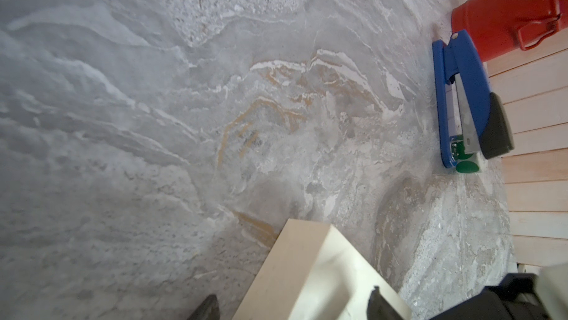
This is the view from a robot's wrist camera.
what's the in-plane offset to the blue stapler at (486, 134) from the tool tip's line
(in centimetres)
21.8 centimeters right, then 2.7 centimeters up

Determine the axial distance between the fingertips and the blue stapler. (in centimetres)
17.1 centimeters

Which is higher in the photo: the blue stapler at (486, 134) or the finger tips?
the blue stapler at (486, 134)

